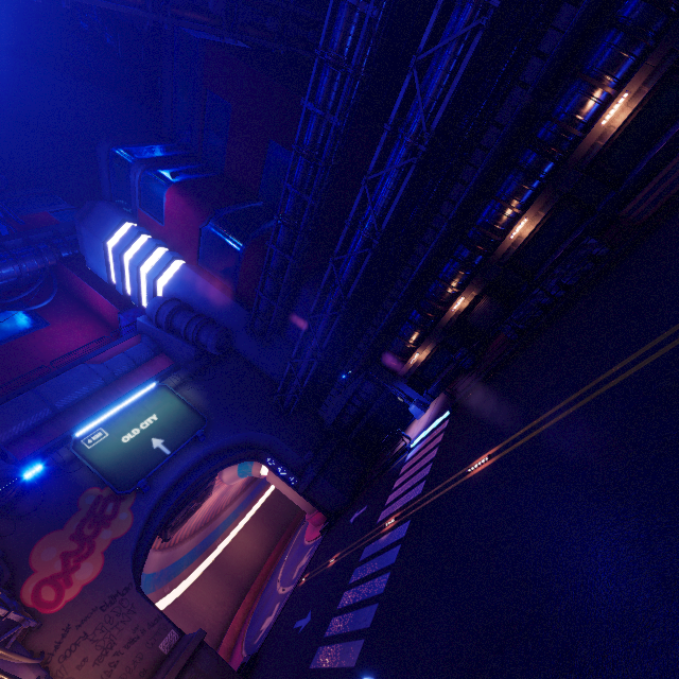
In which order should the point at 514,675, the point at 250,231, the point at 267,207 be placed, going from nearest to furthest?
the point at 514,675 < the point at 250,231 < the point at 267,207

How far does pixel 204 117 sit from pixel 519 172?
34.5 metres

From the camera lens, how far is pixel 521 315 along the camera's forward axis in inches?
607

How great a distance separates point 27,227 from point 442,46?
52.7 m

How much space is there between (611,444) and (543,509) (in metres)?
1.91

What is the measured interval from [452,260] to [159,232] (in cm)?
3185

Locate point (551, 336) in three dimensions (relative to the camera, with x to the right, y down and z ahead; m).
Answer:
(8.03, -0.10, 12.88)

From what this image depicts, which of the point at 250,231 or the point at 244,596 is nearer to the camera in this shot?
the point at 250,231

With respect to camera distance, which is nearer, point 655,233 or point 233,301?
point 655,233

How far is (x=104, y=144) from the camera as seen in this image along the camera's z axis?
34.8 m

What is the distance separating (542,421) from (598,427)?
2.23 metres

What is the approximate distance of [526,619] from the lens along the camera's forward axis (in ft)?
18.9

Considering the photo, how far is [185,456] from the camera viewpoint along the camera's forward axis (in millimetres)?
26094

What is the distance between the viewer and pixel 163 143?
3903 cm

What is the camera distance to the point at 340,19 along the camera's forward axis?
694 inches

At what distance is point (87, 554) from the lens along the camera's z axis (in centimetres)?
2047

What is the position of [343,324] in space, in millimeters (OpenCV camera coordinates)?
(272, -1125, 24828)

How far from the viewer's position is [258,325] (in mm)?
32906

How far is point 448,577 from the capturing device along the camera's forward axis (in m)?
8.62

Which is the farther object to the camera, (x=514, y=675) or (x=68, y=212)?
(x=68, y=212)

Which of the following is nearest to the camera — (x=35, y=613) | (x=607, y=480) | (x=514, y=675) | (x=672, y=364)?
(x=514, y=675)

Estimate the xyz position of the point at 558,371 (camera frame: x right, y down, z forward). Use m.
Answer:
(6.78, 1.00, 10.51)

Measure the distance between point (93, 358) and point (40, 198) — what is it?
110 ft
